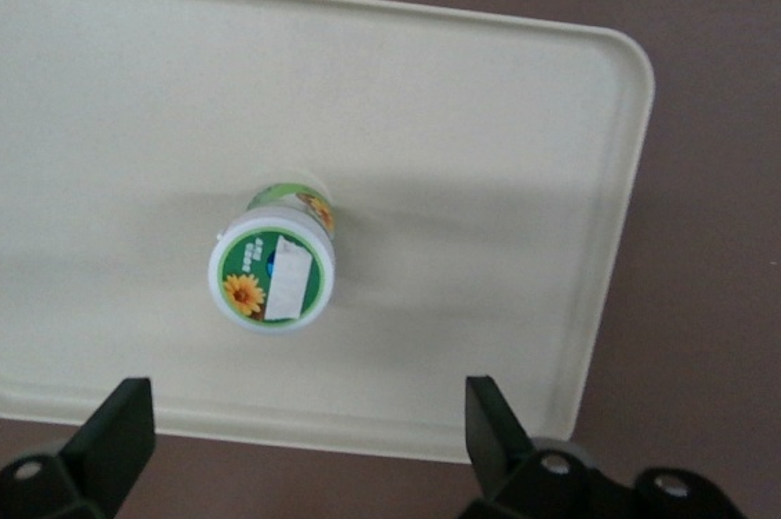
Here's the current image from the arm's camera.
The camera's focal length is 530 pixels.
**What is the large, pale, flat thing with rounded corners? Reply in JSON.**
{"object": "tray"}

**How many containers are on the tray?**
Just one

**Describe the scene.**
A small white container with a green label and a yellow flower on its lid sits on a cream-coloured tray. The tray rests on a brown surface. Two black gripper fingers reach in from the bottom of the view.

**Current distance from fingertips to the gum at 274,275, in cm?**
7.6

